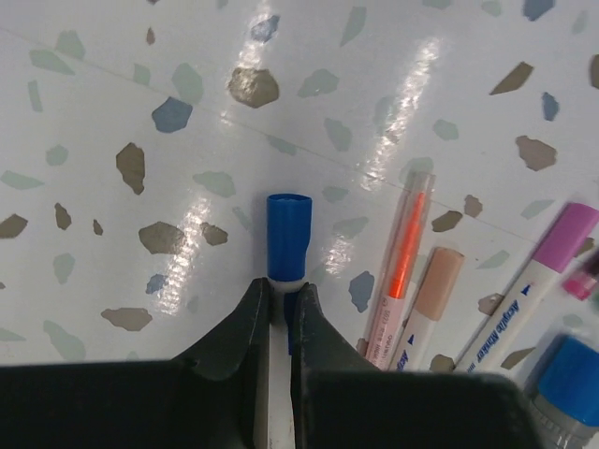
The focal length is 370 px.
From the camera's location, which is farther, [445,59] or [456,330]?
[456,330]

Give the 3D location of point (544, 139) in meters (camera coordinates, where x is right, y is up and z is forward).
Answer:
(0.100, 0.037, 0.151)

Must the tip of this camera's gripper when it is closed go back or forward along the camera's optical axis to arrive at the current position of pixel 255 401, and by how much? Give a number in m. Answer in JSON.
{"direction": "back", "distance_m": 0.056}

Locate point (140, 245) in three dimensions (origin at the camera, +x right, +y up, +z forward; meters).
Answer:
(-0.068, -0.007, 0.151)

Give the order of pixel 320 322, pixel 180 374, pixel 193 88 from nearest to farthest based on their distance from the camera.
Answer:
pixel 180 374
pixel 320 322
pixel 193 88

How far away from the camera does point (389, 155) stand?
14.8 centimetres

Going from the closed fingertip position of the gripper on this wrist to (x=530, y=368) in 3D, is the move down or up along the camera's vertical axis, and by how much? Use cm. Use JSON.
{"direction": "down", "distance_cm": 4.7}

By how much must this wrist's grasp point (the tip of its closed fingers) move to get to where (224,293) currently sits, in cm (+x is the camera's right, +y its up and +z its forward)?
(-2.7, -0.4, 1.1)

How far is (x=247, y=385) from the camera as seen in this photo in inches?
3.14

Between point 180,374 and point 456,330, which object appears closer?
point 180,374

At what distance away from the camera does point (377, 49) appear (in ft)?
0.449

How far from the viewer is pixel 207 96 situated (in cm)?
13.7

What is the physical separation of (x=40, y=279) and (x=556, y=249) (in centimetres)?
22.1

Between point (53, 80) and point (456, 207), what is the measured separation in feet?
0.540

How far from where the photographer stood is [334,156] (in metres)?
0.147

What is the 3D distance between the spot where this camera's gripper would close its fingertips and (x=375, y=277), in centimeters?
4.2

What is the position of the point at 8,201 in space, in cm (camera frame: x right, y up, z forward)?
(-11.6, 1.0, 14.2)

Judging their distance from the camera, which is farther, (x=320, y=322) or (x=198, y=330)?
(x=198, y=330)

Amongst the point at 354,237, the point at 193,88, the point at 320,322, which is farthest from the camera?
the point at 354,237

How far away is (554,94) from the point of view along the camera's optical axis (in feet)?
0.480

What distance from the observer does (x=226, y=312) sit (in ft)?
0.533

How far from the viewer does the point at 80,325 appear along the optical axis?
15.9 centimetres

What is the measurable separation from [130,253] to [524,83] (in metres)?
0.175

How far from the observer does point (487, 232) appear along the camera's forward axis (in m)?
0.161

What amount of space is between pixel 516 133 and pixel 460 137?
0.079 ft

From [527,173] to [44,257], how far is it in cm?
20.6

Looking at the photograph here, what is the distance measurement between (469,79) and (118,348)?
188mm
